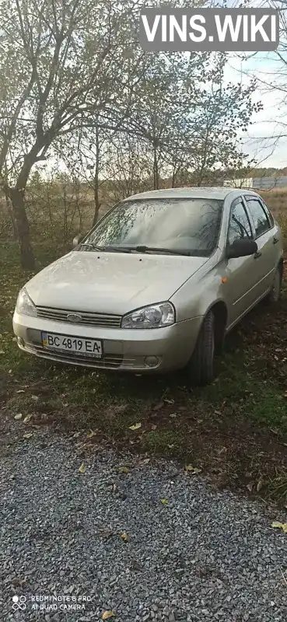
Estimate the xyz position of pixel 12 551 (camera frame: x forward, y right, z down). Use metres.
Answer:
(2.20, -0.62, 1.14)

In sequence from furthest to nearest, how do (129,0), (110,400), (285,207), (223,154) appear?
(285,207), (223,154), (129,0), (110,400)

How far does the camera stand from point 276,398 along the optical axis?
3693 mm

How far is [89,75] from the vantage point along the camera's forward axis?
28.4 feet

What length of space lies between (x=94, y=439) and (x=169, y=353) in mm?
812

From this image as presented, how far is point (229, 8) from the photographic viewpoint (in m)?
7.87

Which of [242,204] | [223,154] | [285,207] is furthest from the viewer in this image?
[285,207]

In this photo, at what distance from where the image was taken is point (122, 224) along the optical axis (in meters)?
4.81

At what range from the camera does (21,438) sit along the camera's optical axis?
3.28 m

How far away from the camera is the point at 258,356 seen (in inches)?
182

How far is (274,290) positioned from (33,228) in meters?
7.23

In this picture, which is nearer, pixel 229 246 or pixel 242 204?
pixel 229 246

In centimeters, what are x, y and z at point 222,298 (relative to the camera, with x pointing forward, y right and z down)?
(402, 69, -11)

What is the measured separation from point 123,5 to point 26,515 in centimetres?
879

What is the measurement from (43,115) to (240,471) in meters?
7.96

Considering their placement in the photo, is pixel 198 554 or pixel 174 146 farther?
pixel 174 146

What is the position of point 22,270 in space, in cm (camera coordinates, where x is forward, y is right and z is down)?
(980, -256, -86)

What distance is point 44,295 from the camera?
12.2 ft

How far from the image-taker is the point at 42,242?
11930 millimetres

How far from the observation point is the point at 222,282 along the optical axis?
4039mm

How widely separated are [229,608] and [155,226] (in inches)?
133

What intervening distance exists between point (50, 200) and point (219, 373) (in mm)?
8523

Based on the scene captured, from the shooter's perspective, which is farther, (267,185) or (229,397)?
(267,185)
